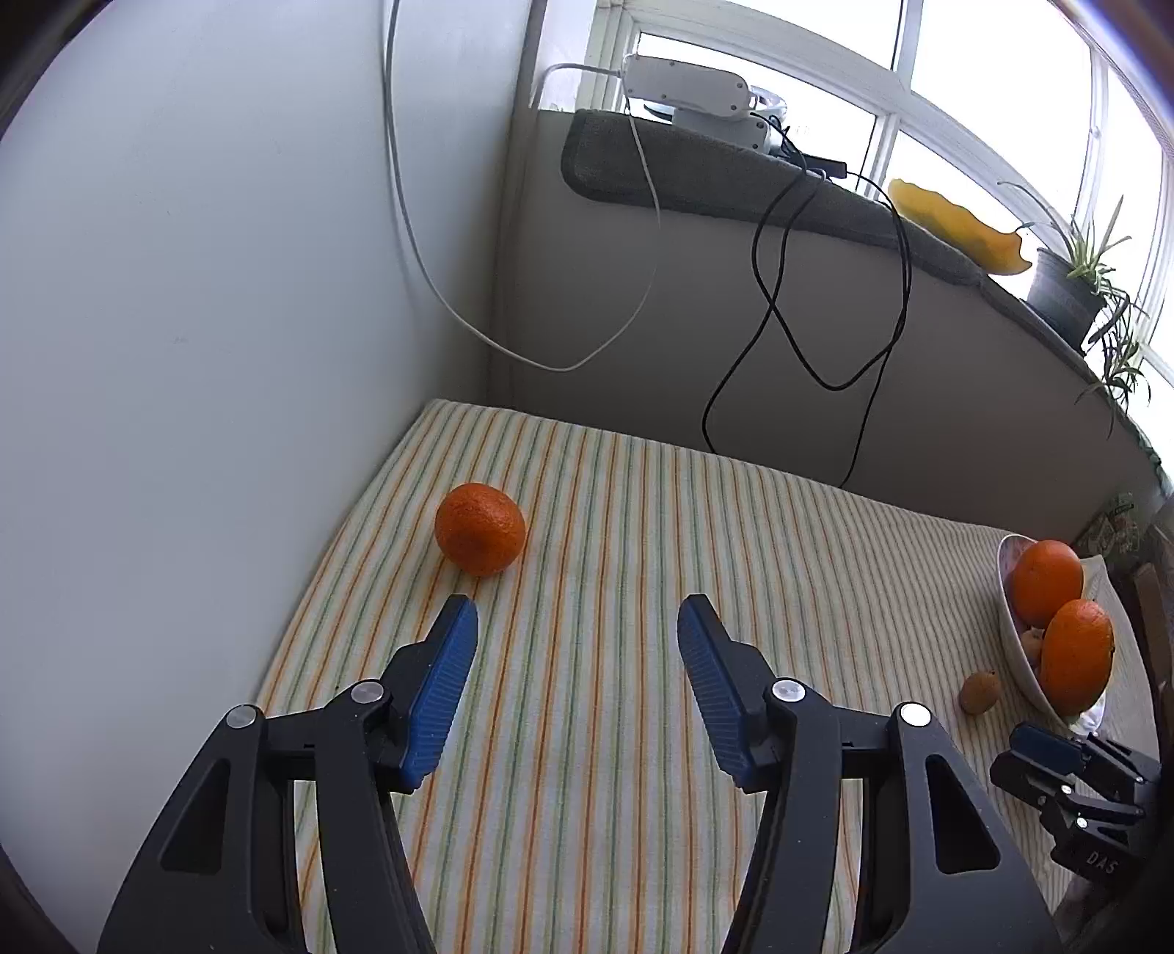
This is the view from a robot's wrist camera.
Find the true width of the small mandarin at <479, 538>.
A) 0.7in B) 1.5in
-> B) 1.5in
How far into the scene is the small mandarin at <479, 538>, counting from the camera?
A) 6.6in B) 4.0in
-> A) 6.6in
At what distance from the camera does the grey sill at <734, 177> appear?
A) 2.7in B) 1.3in C) 11.4in D) 5.6in
-> C) 11.4in
